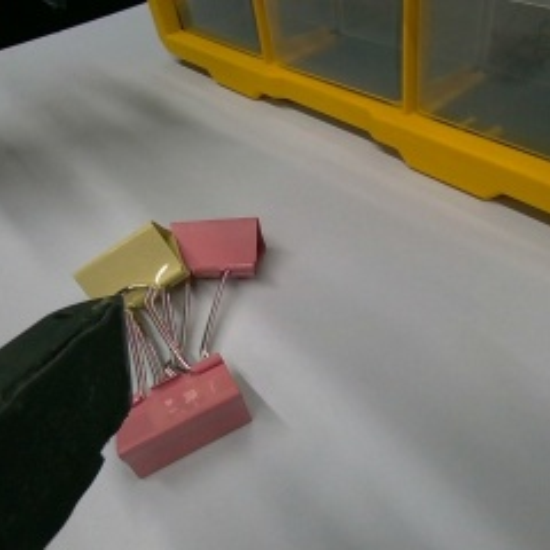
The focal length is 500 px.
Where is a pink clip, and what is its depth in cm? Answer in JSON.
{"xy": [193, 409], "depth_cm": 16.3}
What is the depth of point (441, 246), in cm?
22.7
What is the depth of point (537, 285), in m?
0.205
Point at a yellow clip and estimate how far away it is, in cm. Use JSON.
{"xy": [143, 260], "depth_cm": 21.0}
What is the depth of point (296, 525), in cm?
15.0
